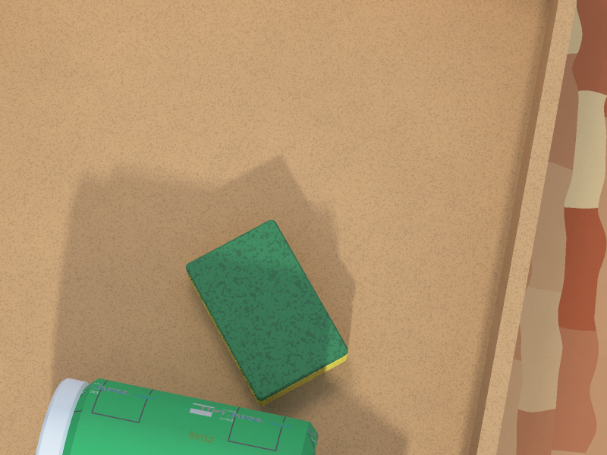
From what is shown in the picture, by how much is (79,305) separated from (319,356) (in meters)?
0.156

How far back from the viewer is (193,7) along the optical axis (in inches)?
43.66

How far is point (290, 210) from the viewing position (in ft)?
3.517

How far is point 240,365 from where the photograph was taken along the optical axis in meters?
1.021

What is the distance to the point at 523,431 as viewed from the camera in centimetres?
103.7

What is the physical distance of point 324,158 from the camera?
1.081 meters

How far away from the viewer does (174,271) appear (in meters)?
1.062

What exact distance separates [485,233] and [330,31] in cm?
16.7

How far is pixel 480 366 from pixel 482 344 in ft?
0.046

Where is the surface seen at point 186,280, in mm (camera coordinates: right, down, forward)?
(-73, 33, 1060)

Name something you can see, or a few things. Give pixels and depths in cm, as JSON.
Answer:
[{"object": "sponge", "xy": [267, 312], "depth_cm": 102.9}]

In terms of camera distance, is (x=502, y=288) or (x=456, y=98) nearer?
(x=502, y=288)

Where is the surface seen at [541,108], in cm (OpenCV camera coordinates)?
(14.2, -7.1, 101.3)

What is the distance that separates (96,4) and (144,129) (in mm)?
92

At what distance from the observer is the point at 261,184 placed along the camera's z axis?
1.077 m

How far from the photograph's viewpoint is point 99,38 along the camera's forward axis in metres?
1.103

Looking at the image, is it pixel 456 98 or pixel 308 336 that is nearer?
pixel 308 336
